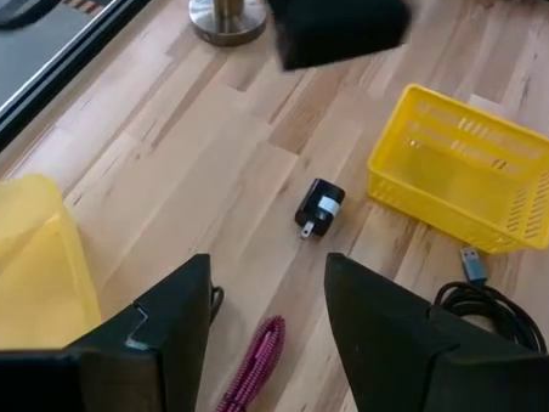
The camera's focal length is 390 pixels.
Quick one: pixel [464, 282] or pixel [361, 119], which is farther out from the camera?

Pixel [361, 119]

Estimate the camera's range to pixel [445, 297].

Around 36.7 cm

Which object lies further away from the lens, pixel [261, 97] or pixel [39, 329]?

Pixel [261, 97]

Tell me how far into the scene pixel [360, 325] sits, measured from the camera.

Around 8.4 cm

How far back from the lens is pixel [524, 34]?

Around 53.2 cm

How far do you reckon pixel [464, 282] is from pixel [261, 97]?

Around 27.9 cm

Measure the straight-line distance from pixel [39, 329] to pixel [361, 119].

Around 38.3 cm

